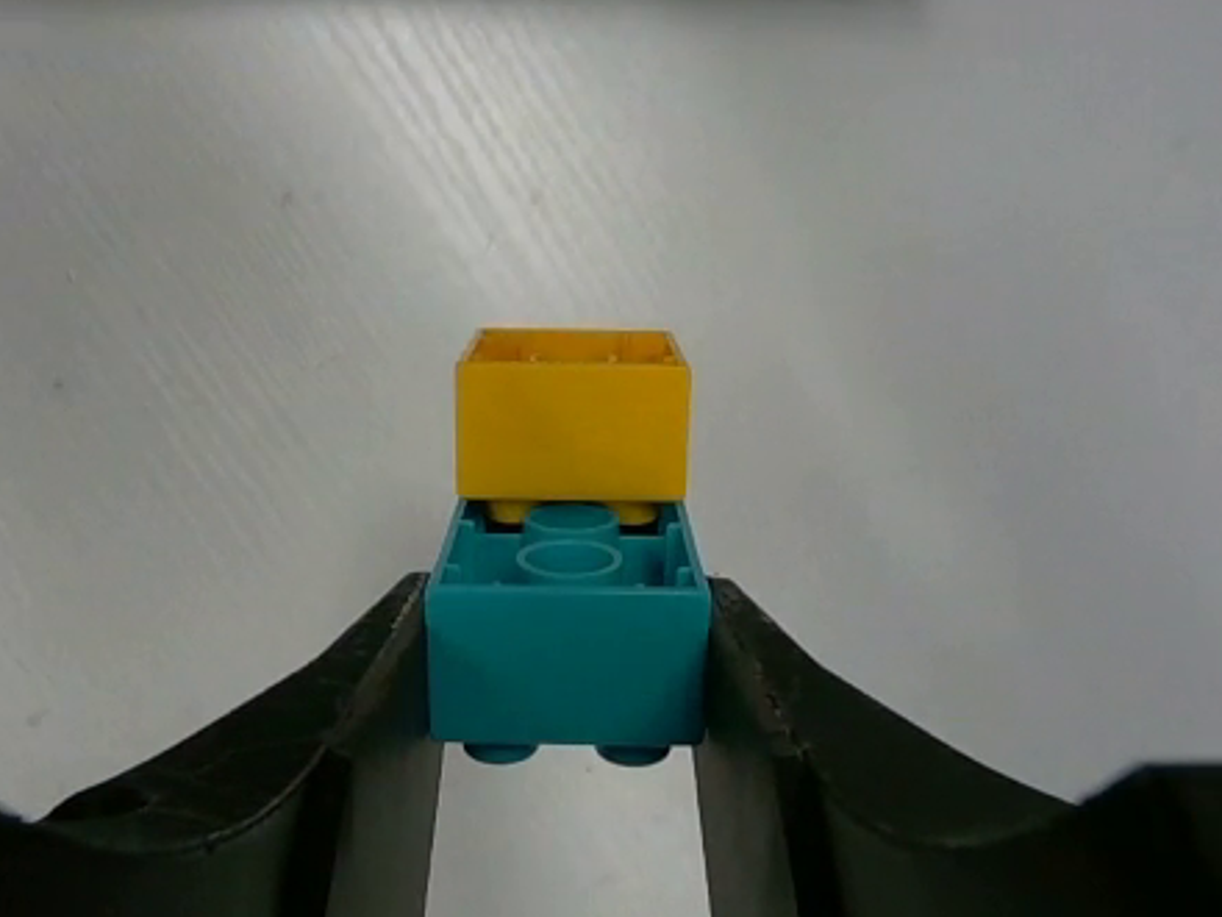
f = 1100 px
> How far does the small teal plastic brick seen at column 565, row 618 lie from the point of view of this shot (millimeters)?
121 millimeters
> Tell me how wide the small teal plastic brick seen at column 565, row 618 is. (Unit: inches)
1.2 inches
